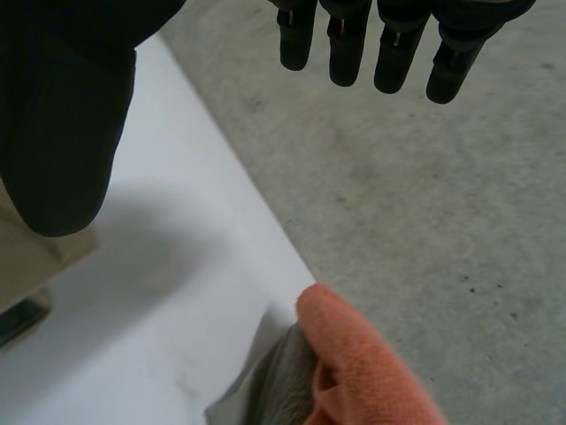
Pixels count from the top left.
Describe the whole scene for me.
Dark gripper fingers reach in from the top and left of the view, over a white surface with a speckled grey floor beyond its edge. Near the bottom there is a blurry orange-red object next to something grey and crumpled-looking. A beige, box-like item is partly visible at the left edge.
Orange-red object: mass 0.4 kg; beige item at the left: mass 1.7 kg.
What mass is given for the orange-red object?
0.4 kg
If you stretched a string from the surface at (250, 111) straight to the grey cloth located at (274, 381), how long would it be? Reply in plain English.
From the surface at (250, 111) to the grey cloth located at (274, 381) it is 42 centimetres.
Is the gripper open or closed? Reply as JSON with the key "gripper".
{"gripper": "open"}
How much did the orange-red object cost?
Can't tell from the photo.
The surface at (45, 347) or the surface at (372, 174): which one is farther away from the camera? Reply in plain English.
Of the pair the surface at (45, 347) and the surface at (372, 174), the one farther out is the surface at (372, 174).
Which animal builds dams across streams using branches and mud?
The beaver.
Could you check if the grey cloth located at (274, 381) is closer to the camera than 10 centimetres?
No.
